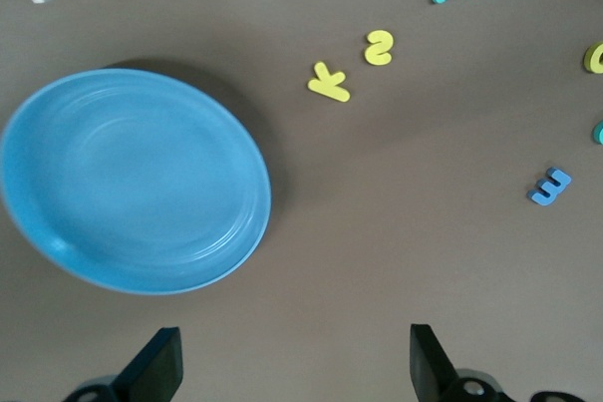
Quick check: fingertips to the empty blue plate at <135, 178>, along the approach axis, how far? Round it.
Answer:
6 inches
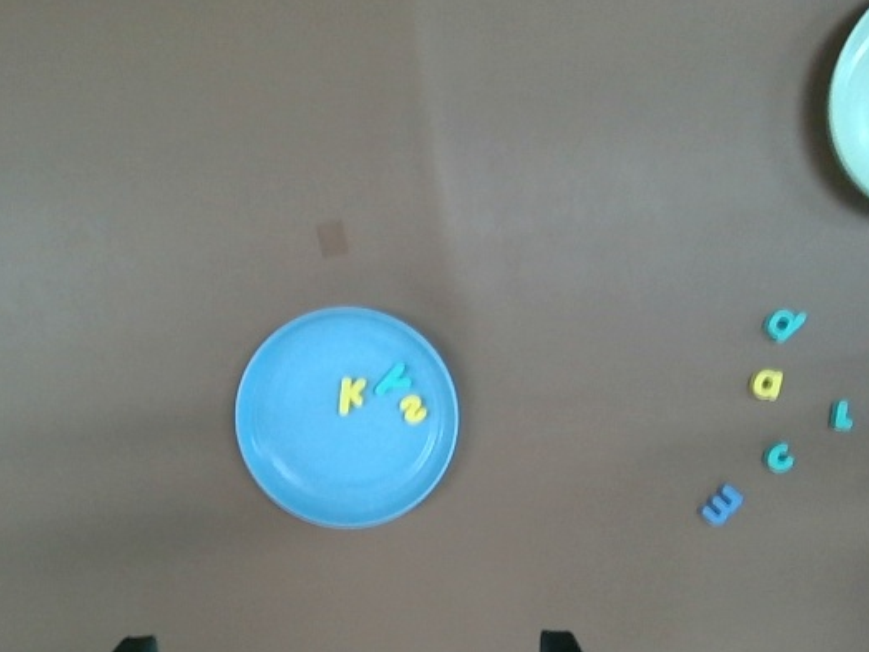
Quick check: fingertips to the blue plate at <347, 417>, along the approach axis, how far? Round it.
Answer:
17 inches
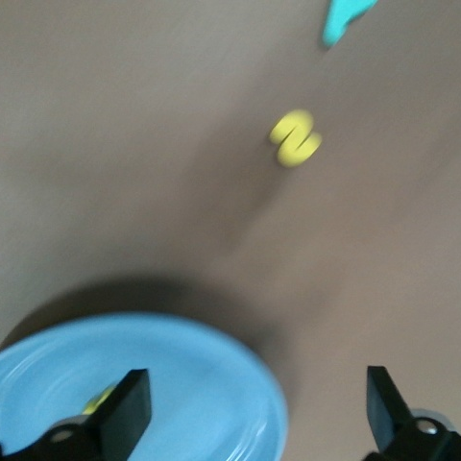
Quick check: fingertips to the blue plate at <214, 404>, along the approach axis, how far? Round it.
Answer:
3 inches
